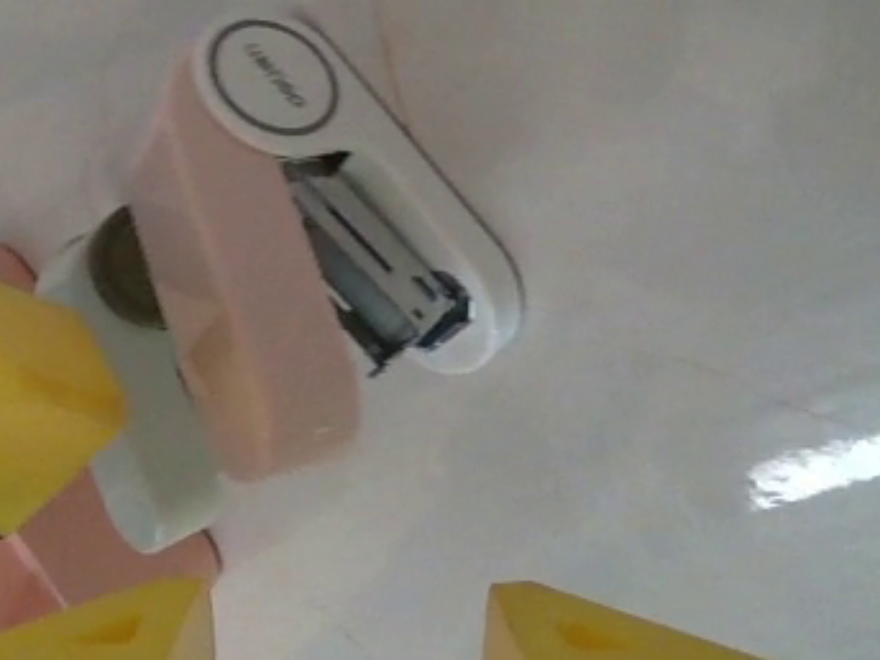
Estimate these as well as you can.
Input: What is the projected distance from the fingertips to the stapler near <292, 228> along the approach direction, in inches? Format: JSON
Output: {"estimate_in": 2.5}
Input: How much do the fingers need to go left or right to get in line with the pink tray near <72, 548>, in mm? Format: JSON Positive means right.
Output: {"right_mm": -67}
